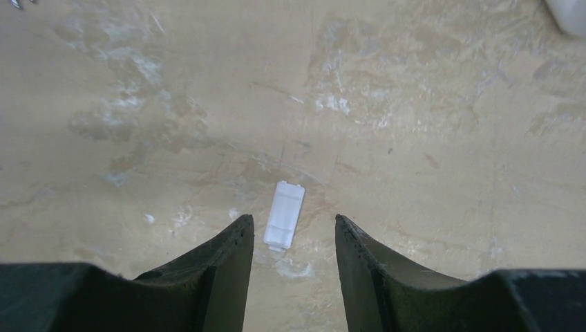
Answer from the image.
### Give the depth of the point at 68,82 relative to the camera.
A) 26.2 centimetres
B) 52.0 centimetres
A

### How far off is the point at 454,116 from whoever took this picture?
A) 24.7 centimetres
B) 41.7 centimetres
A

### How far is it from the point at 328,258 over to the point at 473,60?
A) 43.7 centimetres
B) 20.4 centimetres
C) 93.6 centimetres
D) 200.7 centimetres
B

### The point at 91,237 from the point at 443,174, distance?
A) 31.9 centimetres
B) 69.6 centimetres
A

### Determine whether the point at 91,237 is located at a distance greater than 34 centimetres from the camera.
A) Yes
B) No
B

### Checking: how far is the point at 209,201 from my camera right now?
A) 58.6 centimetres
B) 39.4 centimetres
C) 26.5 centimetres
C

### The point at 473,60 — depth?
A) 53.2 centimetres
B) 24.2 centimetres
B

